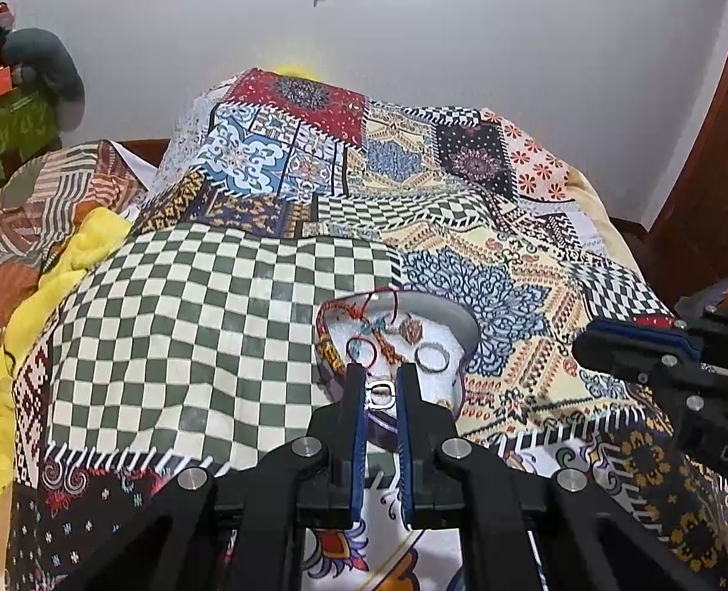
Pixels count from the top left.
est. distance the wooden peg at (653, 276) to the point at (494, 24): not in the image
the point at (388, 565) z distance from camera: 137 mm
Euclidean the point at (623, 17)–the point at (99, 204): 1980 mm
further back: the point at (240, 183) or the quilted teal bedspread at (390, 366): quilted teal bedspread not found
